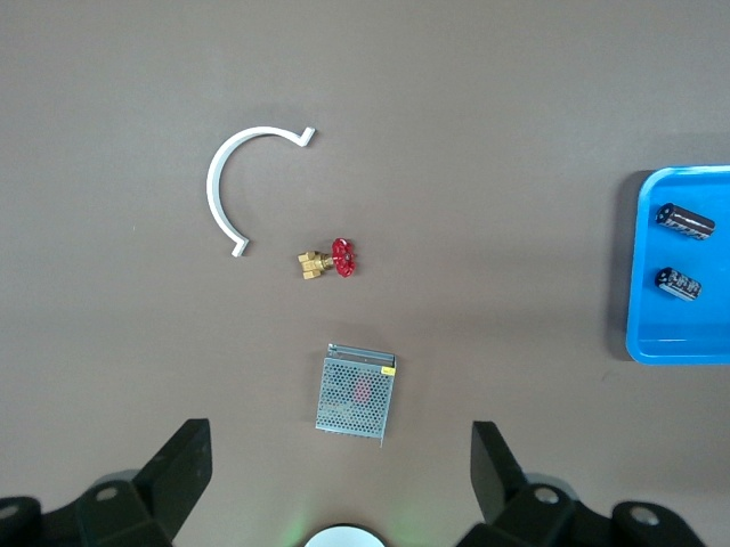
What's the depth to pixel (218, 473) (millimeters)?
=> 690 mm or so.
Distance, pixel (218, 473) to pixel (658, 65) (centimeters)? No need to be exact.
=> Approximately 84 cm.
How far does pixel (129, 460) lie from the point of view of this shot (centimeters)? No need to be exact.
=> Around 69 cm.
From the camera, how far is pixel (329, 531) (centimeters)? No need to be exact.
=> Maybe 69 cm.
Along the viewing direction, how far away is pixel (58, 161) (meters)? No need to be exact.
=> About 0.60 m from the camera.
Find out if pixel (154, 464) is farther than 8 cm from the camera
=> Yes.
